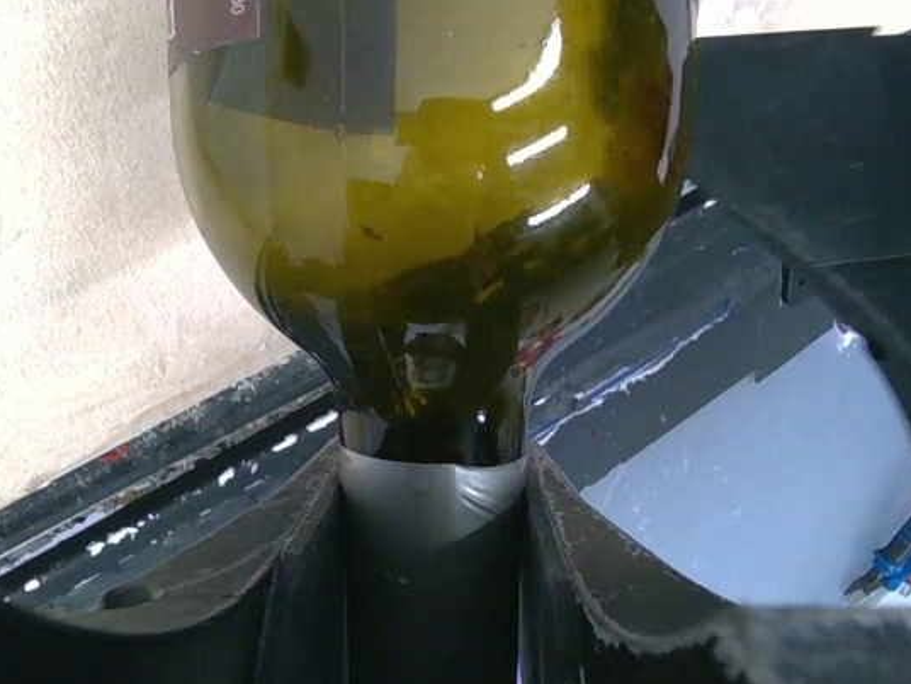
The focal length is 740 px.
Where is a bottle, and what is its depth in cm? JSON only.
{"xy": [425, 60], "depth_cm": 8.7}
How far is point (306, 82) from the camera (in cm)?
9.0
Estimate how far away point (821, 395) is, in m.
0.446
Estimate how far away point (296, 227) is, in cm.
9.6
